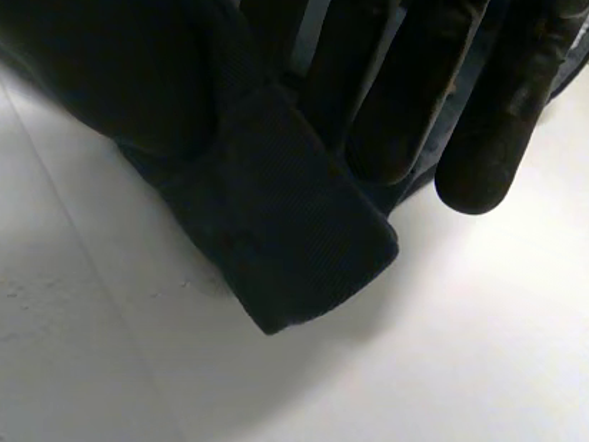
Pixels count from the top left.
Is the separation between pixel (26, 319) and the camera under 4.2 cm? Nope.
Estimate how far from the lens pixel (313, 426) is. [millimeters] Around 117 mm.
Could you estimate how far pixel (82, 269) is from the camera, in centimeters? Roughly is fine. Around 11 cm.
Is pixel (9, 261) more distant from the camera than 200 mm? Nope.
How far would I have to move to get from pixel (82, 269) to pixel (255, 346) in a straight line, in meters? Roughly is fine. Around 0.04 m.
